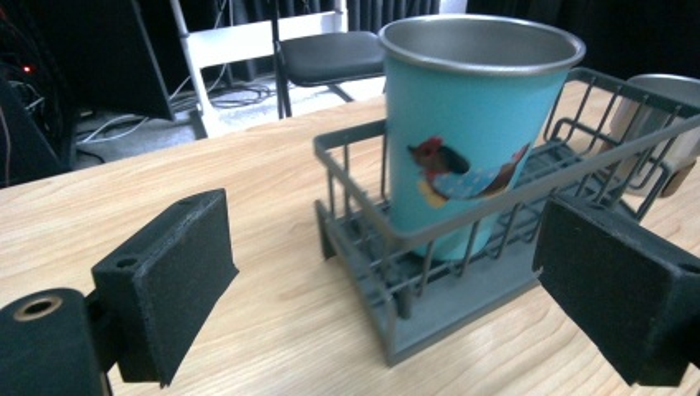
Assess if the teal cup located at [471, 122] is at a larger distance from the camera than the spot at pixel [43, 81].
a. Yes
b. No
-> b
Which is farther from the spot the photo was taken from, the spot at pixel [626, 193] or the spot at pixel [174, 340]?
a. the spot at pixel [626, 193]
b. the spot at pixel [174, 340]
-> a
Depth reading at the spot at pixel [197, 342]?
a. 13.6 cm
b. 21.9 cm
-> b
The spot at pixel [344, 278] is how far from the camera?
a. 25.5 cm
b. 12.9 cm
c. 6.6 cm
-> a
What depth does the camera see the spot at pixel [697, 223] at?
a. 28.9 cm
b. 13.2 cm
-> a
